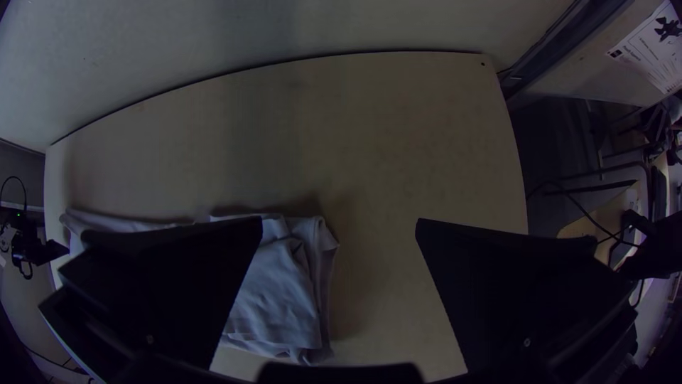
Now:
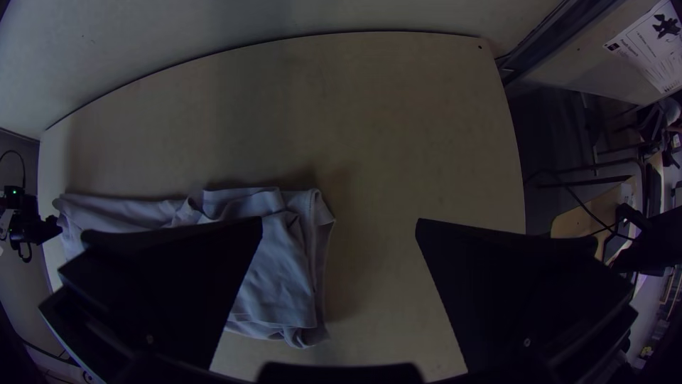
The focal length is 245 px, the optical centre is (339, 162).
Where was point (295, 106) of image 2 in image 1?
[298, 132]
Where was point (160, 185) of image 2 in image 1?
[166, 208]
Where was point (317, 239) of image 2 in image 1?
[321, 263]
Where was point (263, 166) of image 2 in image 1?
[268, 191]
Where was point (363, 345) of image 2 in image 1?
[367, 362]
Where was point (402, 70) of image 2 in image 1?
[404, 93]
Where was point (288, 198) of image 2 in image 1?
[292, 225]
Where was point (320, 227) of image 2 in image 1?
[324, 253]
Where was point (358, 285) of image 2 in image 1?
[362, 306]
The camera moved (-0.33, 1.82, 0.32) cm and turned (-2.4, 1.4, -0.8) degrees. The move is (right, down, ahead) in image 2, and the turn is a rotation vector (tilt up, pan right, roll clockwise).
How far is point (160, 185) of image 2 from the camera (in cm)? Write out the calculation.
Match in image 1: (166, 208)
Lens distortion: too large to triangulate
Depth by eye ≈ 27.9 cm
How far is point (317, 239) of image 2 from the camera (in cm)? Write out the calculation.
Match in image 1: (321, 263)
Lens distortion: too large to triangulate
Depth by eye ≈ 25.9 cm
